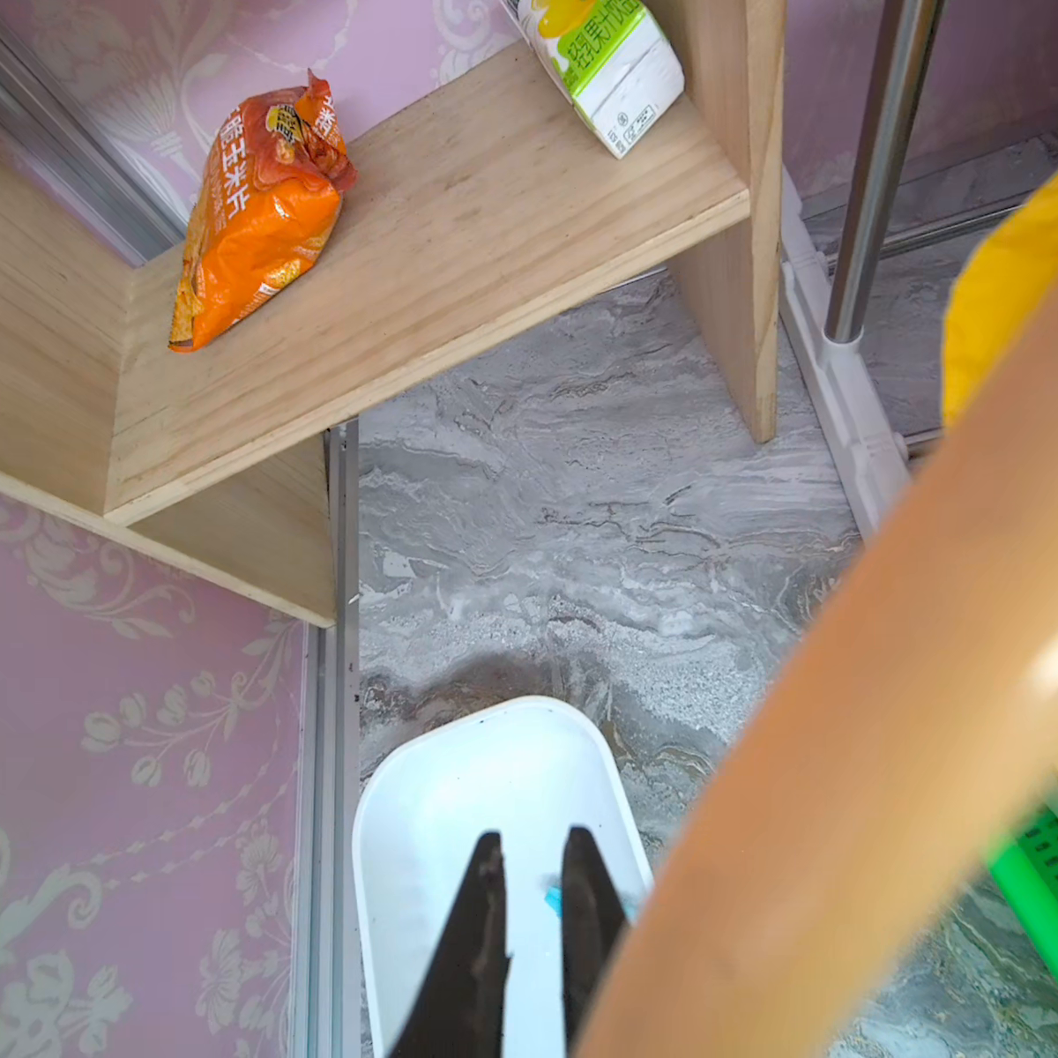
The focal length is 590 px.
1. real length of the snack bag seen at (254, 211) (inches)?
My estimate is 6.5 in.
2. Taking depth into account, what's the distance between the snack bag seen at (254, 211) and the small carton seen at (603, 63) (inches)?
I'd say 7.2 in.
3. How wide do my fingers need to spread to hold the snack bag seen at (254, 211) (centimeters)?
Best guess: 7.5 cm.
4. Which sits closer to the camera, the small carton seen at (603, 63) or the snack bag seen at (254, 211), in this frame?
The closer one is the small carton.
